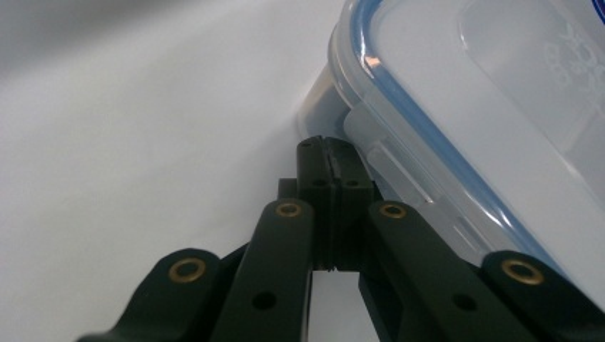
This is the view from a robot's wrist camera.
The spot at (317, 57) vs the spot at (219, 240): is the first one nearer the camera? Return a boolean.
false
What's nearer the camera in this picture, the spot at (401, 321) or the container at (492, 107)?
the spot at (401, 321)
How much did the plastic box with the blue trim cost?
I can't tell what it cost from this photo.
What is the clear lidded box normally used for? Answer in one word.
Storage
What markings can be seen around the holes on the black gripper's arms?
Some of the holes have brass-coloured rings around them.
